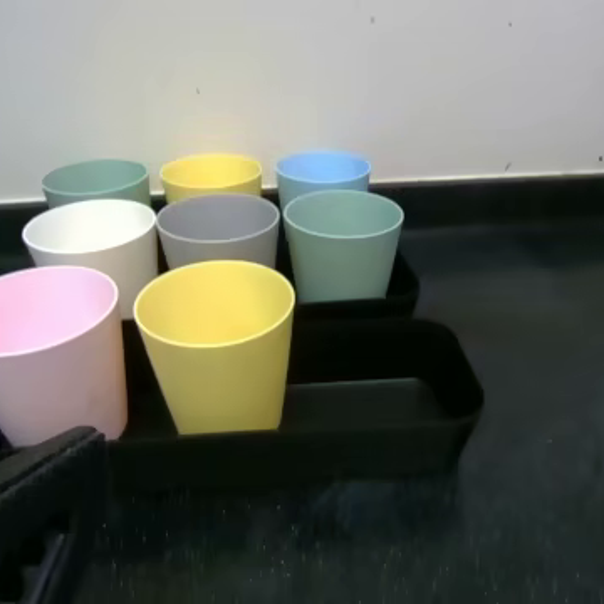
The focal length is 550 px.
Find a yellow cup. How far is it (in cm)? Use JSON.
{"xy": [213, 307], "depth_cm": 28.7}
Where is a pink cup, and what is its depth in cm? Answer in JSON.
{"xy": [27, 329], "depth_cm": 28.2}
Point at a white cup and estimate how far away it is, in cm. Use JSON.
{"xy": [94, 234], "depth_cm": 36.0}
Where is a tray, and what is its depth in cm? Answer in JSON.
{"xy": [381, 403], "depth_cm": 32.7}
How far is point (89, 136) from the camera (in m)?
0.44
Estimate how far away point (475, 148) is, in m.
0.51
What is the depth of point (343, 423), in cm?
31.3
